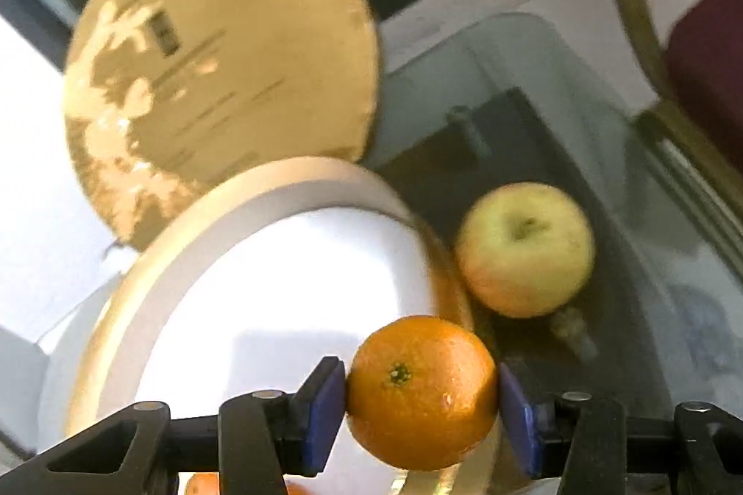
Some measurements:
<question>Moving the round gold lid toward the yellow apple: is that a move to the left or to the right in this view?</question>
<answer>right</answer>
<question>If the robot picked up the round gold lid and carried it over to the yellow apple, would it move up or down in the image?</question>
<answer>down</answer>
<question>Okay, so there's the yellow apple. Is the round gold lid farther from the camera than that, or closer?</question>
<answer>farther</answer>
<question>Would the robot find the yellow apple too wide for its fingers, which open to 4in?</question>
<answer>no</answer>
